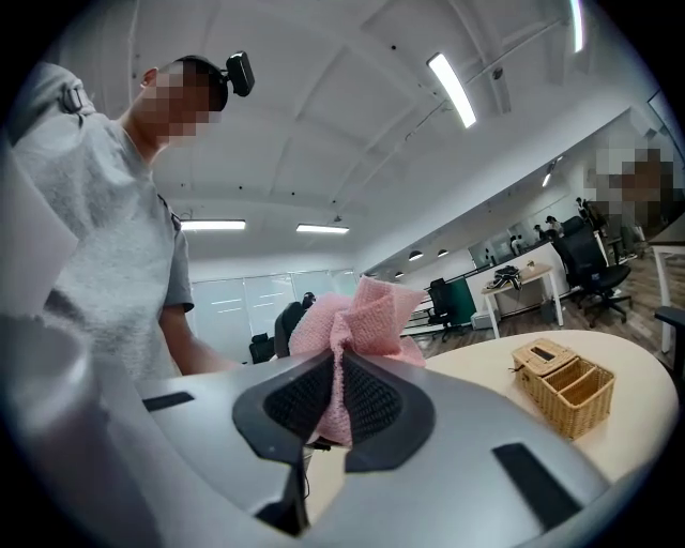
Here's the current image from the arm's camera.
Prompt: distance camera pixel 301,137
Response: 6.8 ft

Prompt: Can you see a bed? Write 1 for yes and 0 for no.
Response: 0

